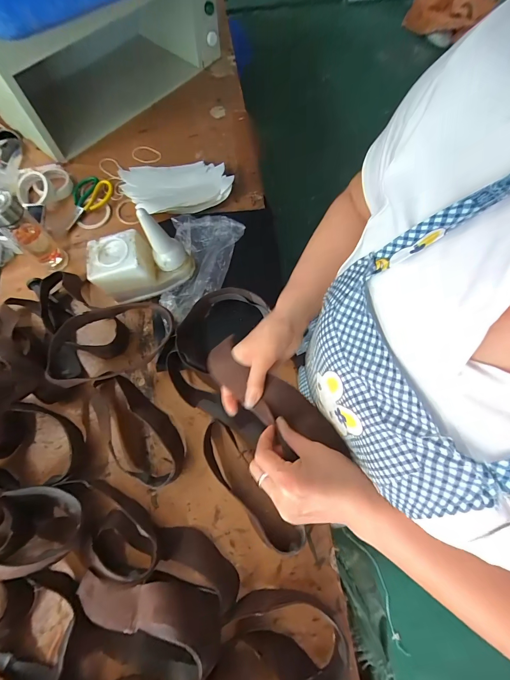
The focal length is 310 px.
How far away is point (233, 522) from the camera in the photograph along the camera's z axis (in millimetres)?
578

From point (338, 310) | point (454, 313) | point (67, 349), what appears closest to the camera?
point (454, 313)

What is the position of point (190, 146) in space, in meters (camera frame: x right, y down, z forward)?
(-0.188, -0.570, 0.897)

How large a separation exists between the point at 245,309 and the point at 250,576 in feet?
1.758

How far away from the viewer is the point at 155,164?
0.865 metres

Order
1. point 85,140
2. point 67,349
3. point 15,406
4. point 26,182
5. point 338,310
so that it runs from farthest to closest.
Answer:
1. point 85,140
2. point 26,182
3. point 67,349
4. point 15,406
5. point 338,310

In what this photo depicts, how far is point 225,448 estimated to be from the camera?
24.39 inches

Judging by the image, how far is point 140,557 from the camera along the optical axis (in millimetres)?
550

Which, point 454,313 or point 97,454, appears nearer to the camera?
point 454,313

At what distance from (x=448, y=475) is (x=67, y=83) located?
4.116 ft

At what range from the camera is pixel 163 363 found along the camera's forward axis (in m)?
0.662

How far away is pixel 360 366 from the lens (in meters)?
0.246

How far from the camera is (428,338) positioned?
8.05 inches

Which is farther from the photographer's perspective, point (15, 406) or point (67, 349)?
point (67, 349)

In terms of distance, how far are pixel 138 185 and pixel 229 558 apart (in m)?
0.898

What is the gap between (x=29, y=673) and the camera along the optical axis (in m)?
0.484

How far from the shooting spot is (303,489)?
279mm

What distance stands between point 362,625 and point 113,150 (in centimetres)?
127.2

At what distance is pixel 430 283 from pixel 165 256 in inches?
21.96

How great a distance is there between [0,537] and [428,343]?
75.3 cm

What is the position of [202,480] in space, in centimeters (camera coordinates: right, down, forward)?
(-10.5, 27.8, 60.4)

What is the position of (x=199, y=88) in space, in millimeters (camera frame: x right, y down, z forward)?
(-167, -759, 920)
